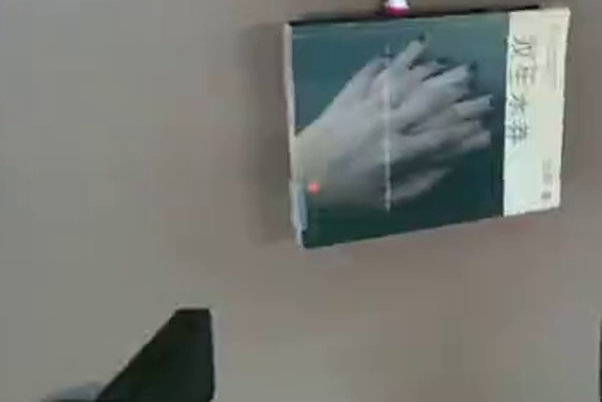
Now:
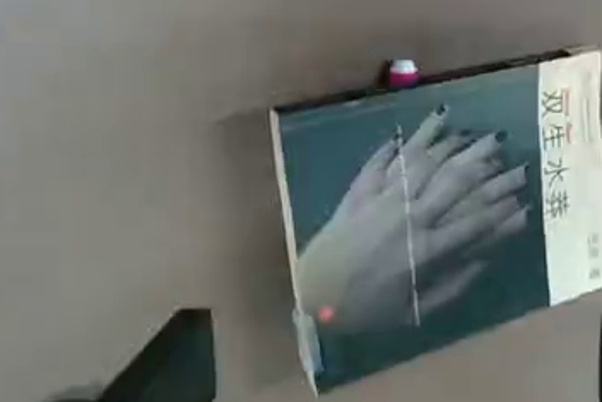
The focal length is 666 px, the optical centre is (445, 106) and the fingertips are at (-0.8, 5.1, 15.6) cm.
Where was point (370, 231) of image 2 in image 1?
[353, 129]
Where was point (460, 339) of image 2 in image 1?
[424, 229]
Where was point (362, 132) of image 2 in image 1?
[355, 48]
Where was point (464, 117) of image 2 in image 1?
[442, 48]
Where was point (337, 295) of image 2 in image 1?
[321, 174]
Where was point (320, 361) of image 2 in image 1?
[306, 224]
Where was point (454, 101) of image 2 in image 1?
[435, 34]
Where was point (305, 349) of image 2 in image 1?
[296, 212]
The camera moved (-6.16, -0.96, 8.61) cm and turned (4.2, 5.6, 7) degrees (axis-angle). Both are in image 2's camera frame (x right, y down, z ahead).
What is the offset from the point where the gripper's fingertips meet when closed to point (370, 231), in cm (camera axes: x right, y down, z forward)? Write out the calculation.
In image 1: (353, 129)
Lens distortion: small
Corrected for the turn = (353, 129) rotated by (-4.2, -5.6, -7) degrees = (292, 194)
Disparity in x = 292 - 370 = -78 px
Pixels from centre = 292 - 445 = -153 px
Depth = (focal length × move right - pixels from centre × move ahead) / disparity = (666 × (-6.16) - (-153) × 8.61) / (-78) = (-4102.56 - (-1317.33)) / (-78) = -2785.23 / (-78) = 35.7 cm
Right of the camera = (x - centre x) × depth / focal length = (370 - 445) × 35.7 / 666 = -4.0 cm
Down from the camera = (y - centre y) × depth / focal length = (231 - 106) × 35.7 / 666 = 6.7 cm
From the fingertips = (right, down, depth) - fingertips = (-4.0, 6.7, 35.7) - (-0.8, 5.1, 15.6) = (-3.2, 1.6, 20.1) cm
Between the fingers? no
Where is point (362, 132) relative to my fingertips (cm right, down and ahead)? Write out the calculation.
In image 1: (355, 48)
Lens distortion: small
Corrected for the turn = (355, 48) rotated by (-4.2, -5.6, -7) degrees = (285, 112)
Disparity in x = 285 - 362 = -77 px
Pixels from centre = 285 - 445 = -160 px
Depth = (focal length × move right - pixels from centre × move ahead) / disparity = (666 × (-6.16) - (-160) × 8.61) / (-77) = (-4102.56 - (-1377.6)) / (-77) = -2724.96 / (-77) = 35.4 cm
Right of the camera = (x - centre x) × depth / focal length = (362 - 445) × 35.4 / 666 = -4.4 cm
Down from the camera = (y - centre y) × depth / focal length = (132 - 106) × 35.4 / 666 = 1.4 cm
From the fingertips = (right, down, depth) - fingertips = (-4.4, 1.4, 35.4) - (-0.8, 5.1, 15.6) = (-3.6, -3.7, 19.8) cm
Between the fingers? no
